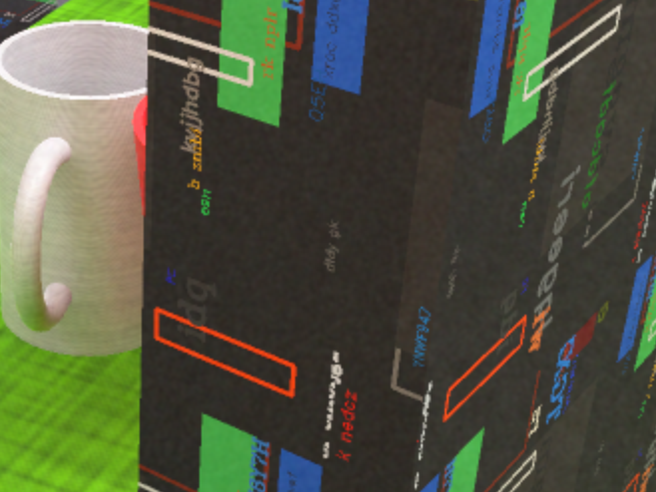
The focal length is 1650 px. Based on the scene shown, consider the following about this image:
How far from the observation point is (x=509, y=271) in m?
0.263

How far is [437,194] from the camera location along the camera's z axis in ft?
0.762

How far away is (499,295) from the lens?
0.263 m

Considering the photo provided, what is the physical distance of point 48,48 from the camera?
1.965 feet

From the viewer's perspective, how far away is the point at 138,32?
0.598 m
